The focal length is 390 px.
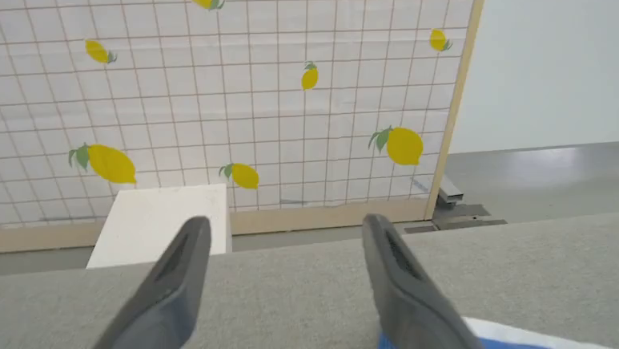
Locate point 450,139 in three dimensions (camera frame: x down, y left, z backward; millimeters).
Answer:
(-73, -290, -848)

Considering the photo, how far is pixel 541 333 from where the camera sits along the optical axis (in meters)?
0.242

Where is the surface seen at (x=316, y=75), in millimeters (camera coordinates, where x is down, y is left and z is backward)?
(-181, -11, -727)

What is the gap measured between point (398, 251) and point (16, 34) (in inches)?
28.91

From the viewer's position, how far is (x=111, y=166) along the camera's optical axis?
2.398 ft

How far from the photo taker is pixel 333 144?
31.69 inches

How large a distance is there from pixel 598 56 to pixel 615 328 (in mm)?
1023

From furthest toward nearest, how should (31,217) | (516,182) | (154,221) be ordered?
(516,182)
(31,217)
(154,221)

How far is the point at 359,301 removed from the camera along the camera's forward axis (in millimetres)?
262

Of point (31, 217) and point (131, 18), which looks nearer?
point (131, 18)

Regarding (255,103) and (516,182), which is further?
(516,182)

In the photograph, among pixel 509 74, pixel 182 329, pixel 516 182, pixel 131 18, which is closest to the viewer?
pixel 182 329

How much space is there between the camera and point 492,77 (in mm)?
1009

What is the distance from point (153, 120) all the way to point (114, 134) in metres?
0.080

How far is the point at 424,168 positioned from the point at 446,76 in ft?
0.653

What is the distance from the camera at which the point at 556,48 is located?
1003 millimetres

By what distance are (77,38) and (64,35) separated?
0.76 inches

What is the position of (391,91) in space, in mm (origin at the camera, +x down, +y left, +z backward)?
(-157, -154, -773)

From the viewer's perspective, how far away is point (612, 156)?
126.4cm

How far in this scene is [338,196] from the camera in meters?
0.872

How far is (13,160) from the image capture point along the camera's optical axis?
684 mm

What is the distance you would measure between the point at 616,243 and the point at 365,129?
51.0 centimetres

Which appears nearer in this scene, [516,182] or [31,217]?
[31,217]
